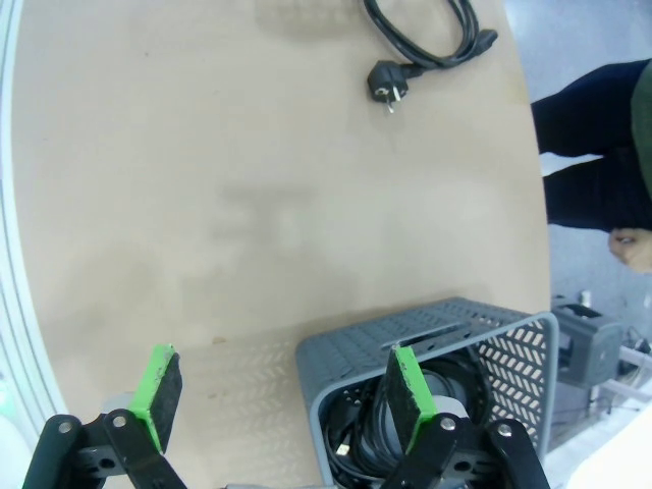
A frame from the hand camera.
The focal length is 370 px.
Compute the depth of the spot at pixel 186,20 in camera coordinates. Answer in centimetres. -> 29.4 centimetres
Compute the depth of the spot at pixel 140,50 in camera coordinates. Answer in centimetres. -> 28.7 centimetres
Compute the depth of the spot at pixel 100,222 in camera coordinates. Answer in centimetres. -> 29.7 centimetres
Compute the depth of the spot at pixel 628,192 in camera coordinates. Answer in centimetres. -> 51.6 centimetres
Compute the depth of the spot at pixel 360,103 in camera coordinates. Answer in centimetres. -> 34.3 centimetres
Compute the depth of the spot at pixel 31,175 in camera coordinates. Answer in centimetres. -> 27.4 centimetres
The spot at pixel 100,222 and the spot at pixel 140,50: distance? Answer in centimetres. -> 17.0 centimetres
